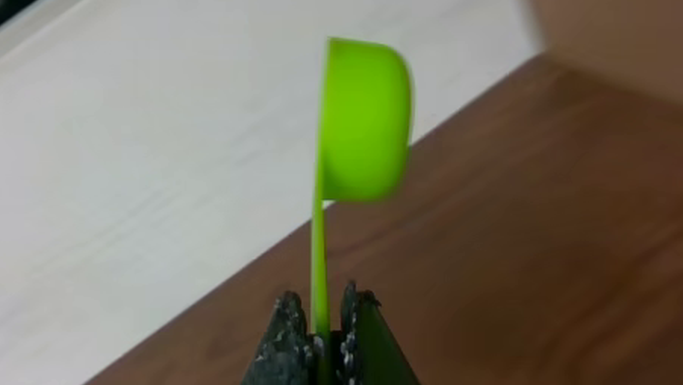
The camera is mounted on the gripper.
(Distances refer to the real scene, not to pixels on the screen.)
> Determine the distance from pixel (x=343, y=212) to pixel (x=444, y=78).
0.220 metres
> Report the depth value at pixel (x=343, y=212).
0.637 metres
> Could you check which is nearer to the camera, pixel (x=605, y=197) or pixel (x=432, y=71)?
Pixel (x=605, y=197)
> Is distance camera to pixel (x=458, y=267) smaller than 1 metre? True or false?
True
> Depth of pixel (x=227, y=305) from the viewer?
0.613 metres
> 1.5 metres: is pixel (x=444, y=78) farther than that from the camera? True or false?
False
